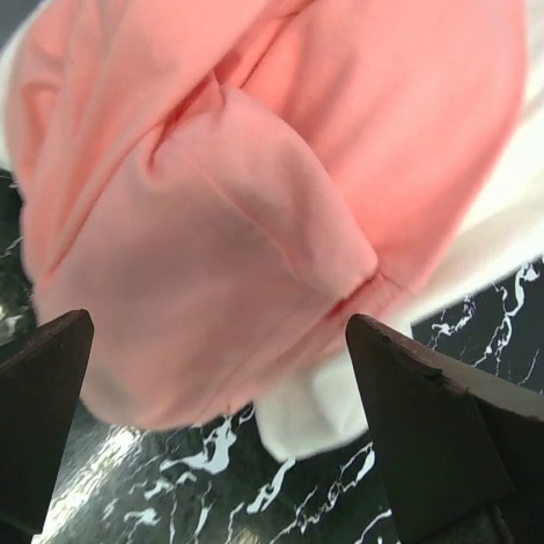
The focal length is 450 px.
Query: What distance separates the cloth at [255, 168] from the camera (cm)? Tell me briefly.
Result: Somewhere near 13.7 centimetres.
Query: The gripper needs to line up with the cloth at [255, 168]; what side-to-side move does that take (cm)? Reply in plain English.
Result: 1.1 centimetres to the right to line up with the cloth at [255, 168].
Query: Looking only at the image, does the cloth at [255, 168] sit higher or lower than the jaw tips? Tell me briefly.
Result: In the image, the cloth at [255, 168] appears higher than the jaw tips.
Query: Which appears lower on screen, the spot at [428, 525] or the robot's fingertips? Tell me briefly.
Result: In the shot, the spot at [428, 525] appears lower than the robot's fingertips.
